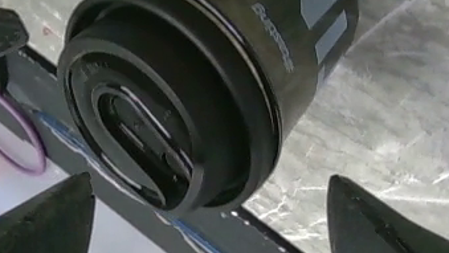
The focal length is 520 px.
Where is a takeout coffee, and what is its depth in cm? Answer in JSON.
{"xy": [209, 80], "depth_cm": 15.3}
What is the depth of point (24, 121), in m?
0.491
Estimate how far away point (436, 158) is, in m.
0.248
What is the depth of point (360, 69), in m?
0.247
